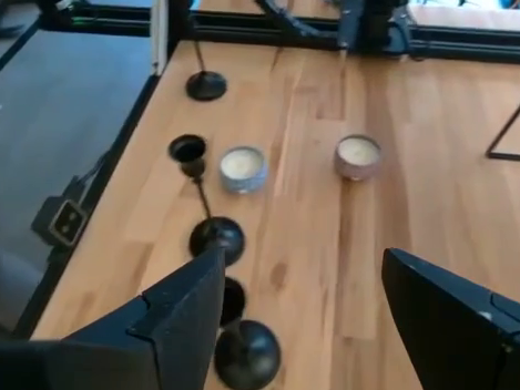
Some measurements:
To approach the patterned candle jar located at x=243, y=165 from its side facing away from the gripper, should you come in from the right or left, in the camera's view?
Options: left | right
left
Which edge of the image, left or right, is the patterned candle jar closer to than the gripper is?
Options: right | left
left
